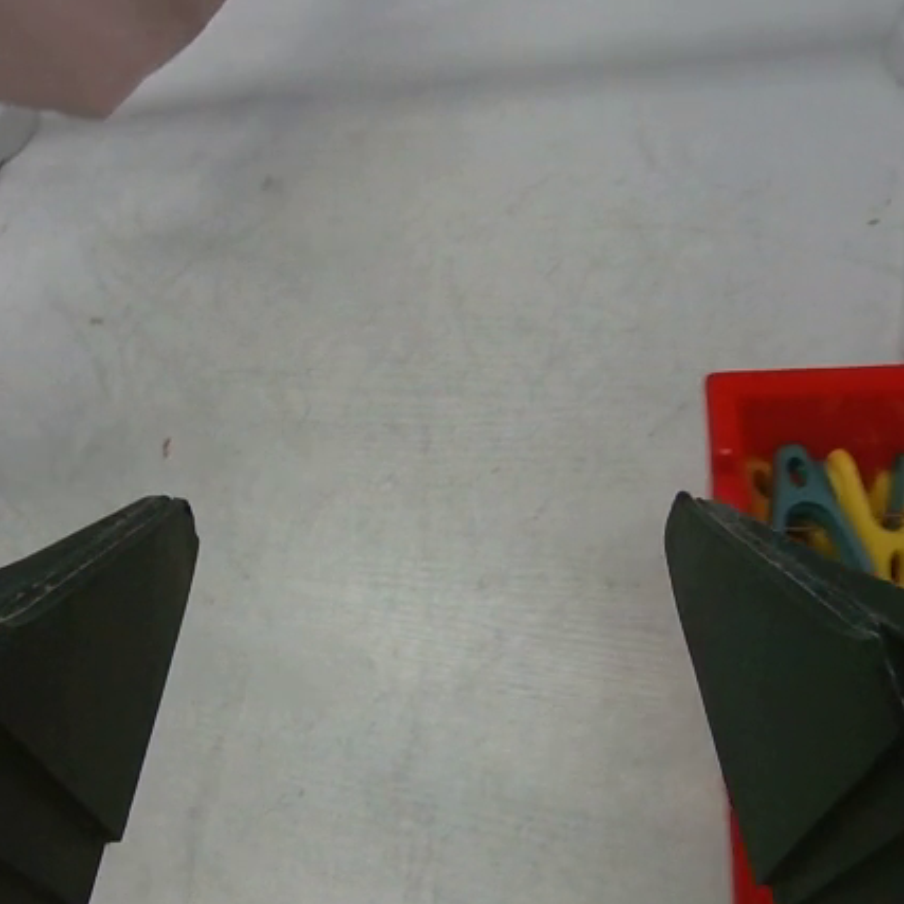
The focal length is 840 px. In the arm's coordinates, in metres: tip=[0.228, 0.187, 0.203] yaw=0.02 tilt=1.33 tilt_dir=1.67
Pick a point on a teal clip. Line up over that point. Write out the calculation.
Teal clip: pixel (803, 496)
Going straight down, the gripper lands at: (561, 667)
Gap right in the picture ≈ 0.093 m
Gap up in the picture ≈ 0.048 m
Picture right, in the arm's axes = (cos(yaw), sin(yaw)) = (cos(0.02), sin(0.02)) = (1.000, 0.020)
Picture up, in the arm's axes = (-sin(yaw), cos(yaw)) = (-0.020, 1.000)
Move = gap right · picture right + gap up · picture up = 0.093 · (1.000, 0.020) + 0.048 · (-0.020, 1.000) = (0.092, 0.050) m
Goal = tip + move = (0.228, 0.187) + (0.092, 0.050) = (0.320, 0.237) m
Length of the move = √(0.092² + 0.050²) = 0.105 m
Lined up already (within 0.02 m)? 0.105 ≥ 0.02, so no
